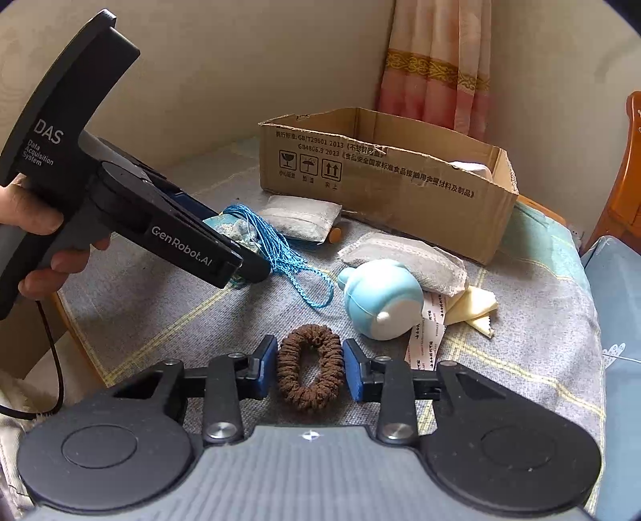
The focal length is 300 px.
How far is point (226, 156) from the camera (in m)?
0.420
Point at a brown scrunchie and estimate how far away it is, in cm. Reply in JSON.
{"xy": [315, 396], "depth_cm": 12.7}
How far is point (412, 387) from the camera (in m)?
0.078
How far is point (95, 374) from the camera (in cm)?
14.5
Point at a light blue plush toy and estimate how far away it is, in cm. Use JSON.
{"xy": [383, 295], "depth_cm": 15.5}
